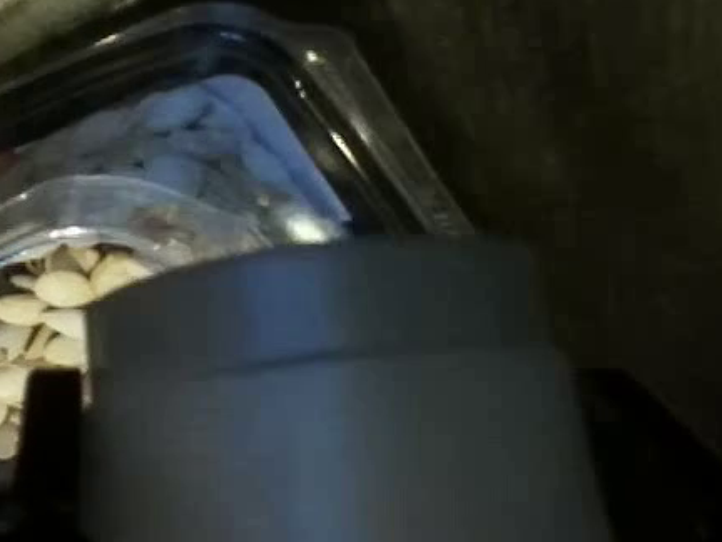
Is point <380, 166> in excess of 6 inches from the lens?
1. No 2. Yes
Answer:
2.
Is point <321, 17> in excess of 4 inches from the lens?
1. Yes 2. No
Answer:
1.
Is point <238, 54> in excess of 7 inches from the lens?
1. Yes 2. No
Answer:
1.
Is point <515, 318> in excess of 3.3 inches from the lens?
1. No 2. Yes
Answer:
2.
